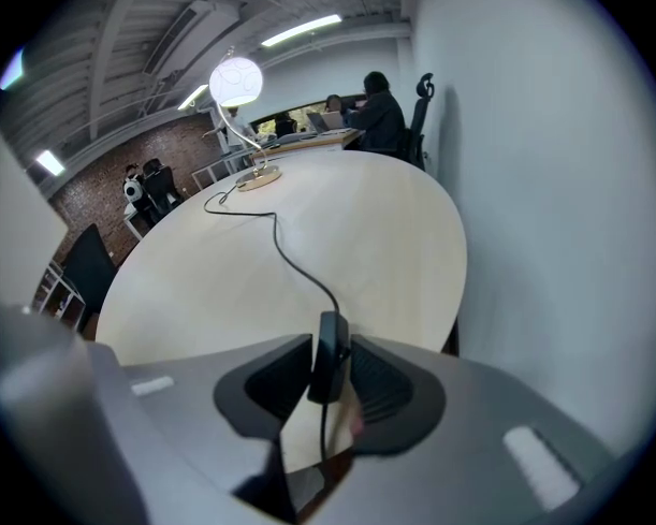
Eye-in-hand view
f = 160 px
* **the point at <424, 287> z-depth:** 13.6 centimeters
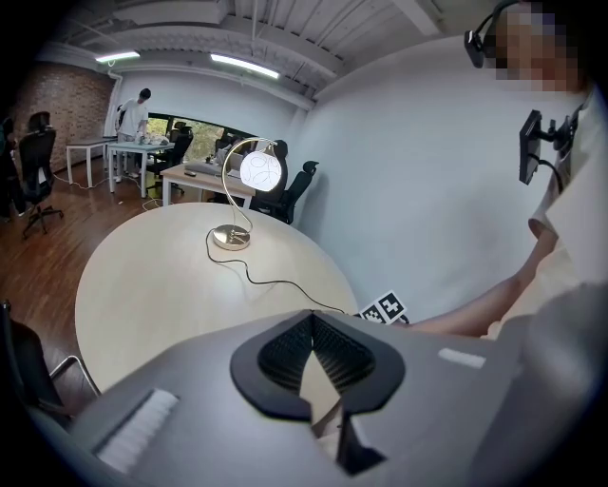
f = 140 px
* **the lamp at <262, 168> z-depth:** 38.4 centimeters
